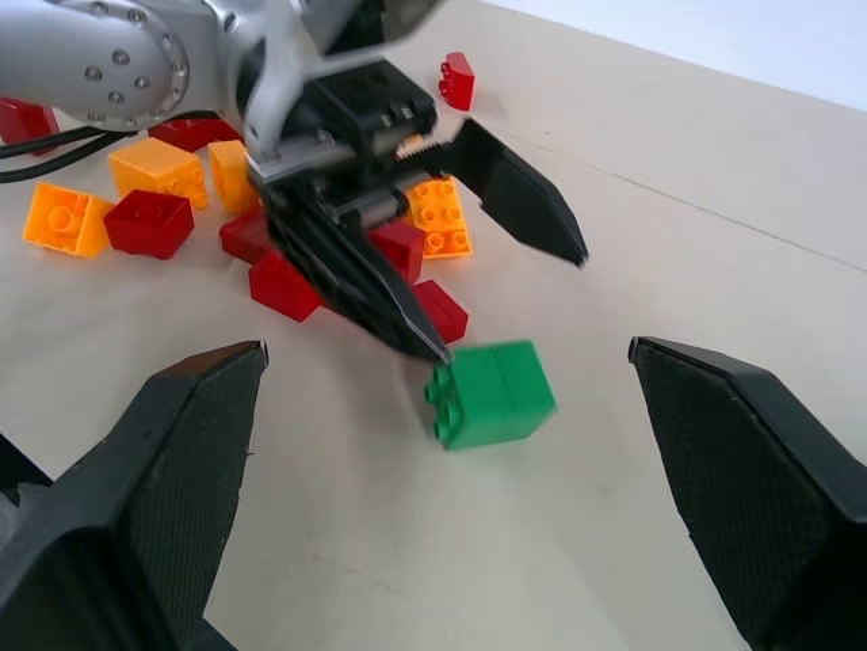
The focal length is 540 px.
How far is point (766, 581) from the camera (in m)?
0.066
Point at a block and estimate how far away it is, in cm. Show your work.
Pixel: (491, 393)
Edge pixels: (430, 405), (547, 381)
Size in pixels = sqrt((547 - 430)^2 + (405 - 381)^2) = 119 px
Real size ≈ 4.8 cm
Depth = focal length * real size / size in pixels = 540 * 4.8 / 119 = 21.8 cm
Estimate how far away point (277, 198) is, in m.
0.174
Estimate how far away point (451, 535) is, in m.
0.192
